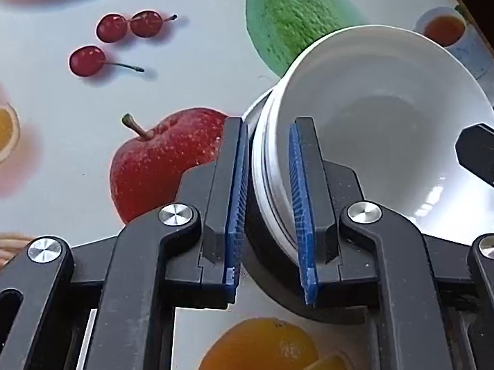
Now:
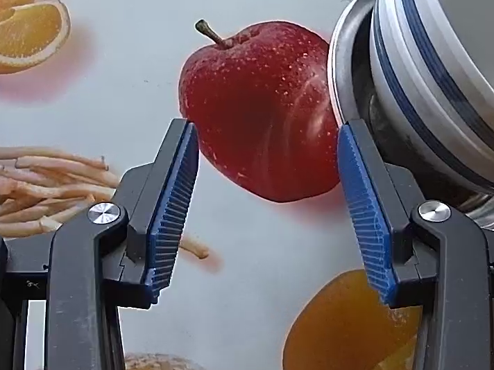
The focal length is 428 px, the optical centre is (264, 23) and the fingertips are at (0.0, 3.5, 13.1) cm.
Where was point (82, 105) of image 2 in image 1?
[36, 197]
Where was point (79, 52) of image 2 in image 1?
[29, 151]
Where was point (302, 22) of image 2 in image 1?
[217, 106]
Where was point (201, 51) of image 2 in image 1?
[127, 144]
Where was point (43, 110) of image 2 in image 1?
[7, 203]
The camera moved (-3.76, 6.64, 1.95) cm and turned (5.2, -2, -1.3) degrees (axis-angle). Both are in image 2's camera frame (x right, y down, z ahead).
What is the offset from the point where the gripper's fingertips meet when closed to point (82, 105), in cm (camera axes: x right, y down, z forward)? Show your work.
Same point in image 1: (36, 197)
Lens distortion: too large to triangulate
Estimated depth ≈ 15.0 cm
Right of the camera ≈ -6.9 cm
Down from the camera ≈ 3.1 cm
From the fingertips = (right, down, depth) - fingertips = (-6.9, 3.1, 15.0) - (0.0, 3.5, 13.1) = (-6.9, -0.4, 1.9) cm
Between the fingers? no
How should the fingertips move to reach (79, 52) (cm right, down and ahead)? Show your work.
Same point in image 1: (29, 151)
Lens distortion: too large to triangulate
Estimated depth ≈ 16.2 cm
Right of the camera ≈ -7.5 cm
Down from the camera ≈ 1.2 cm
From the fingertips = (right, down, depth) - fingertips = (-7.5, 1.2, 16.2) - (0.0, 3.5, 13.1) = (-7.5, -2.3, 3.1) cm
Between the fingers? no
